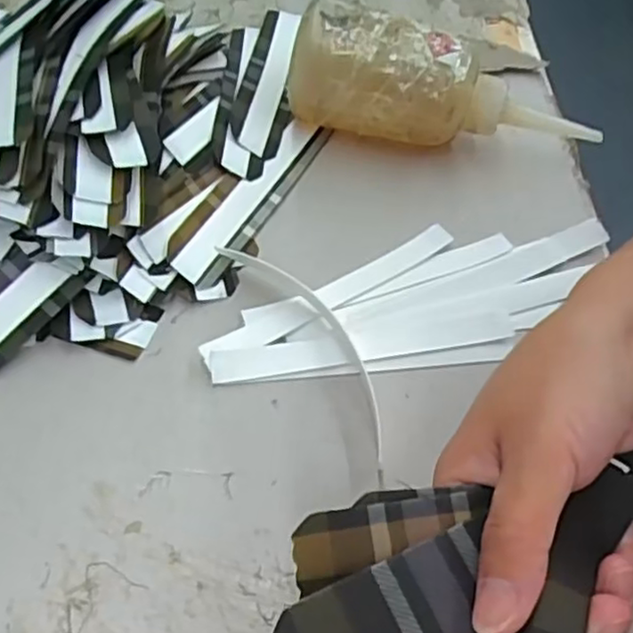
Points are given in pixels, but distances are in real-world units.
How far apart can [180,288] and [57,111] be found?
0.095 metres

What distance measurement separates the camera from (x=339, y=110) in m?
0.371

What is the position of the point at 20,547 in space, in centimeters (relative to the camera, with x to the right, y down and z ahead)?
(-11.8, 9.3, 27.0)

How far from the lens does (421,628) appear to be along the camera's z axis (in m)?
0.199

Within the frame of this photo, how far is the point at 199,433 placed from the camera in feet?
0.981

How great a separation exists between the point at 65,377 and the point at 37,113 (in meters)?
0.117

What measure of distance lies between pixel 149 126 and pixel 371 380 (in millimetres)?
158

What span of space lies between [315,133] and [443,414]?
0.601 ft

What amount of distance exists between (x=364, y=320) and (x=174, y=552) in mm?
135

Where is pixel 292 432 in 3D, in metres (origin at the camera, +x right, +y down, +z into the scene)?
(-0.011, 0.051, 0.301)

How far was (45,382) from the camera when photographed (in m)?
0.311

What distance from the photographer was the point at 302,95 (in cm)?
37.3

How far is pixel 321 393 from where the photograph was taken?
1.024 feet

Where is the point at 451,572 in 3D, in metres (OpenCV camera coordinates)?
(0.042, 0.079, 0.207)

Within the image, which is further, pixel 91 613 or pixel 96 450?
pixel 96 450

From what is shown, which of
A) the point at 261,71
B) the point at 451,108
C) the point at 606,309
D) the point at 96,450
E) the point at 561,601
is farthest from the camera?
the point at 261,71

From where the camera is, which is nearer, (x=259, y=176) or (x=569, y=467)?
(x=569, y=467)

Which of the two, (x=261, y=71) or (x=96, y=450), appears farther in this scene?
(x=261, y=71)

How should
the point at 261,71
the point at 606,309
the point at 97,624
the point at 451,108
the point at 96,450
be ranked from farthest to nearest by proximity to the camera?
the point at 261,71
the point at 451,108
the point at 96,450
the point at 97,624
the point at 606,309

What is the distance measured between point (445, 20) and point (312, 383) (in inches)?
11.26

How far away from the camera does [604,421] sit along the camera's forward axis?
0.206m

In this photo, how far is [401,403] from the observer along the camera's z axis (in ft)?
1.016

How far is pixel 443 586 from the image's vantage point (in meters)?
0.205
